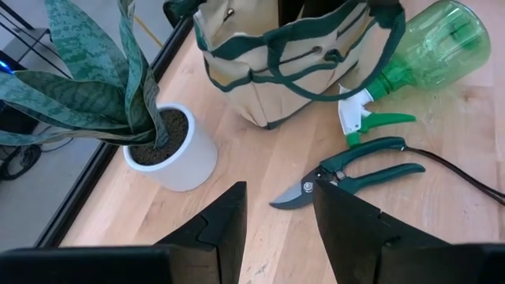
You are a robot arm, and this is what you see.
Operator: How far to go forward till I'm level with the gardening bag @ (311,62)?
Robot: ~162 millimetres.
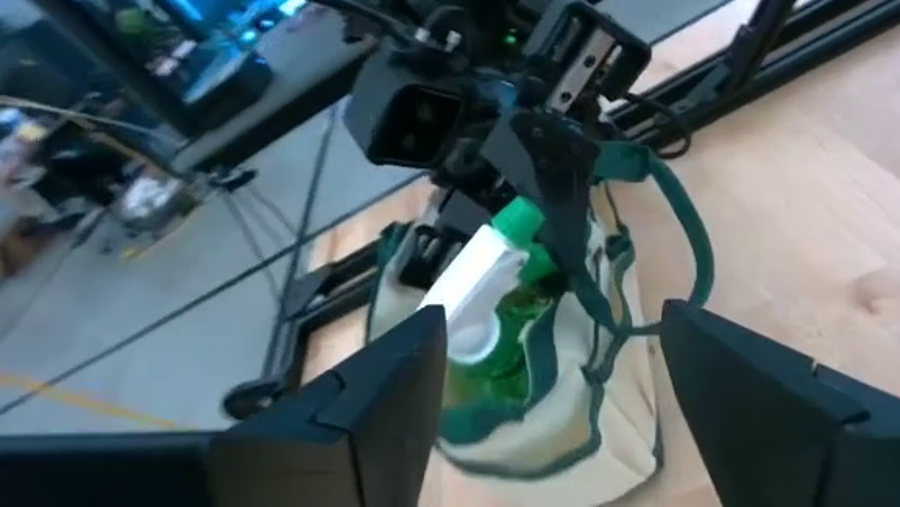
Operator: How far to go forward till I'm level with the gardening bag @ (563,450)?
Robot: ~80 millimetres.
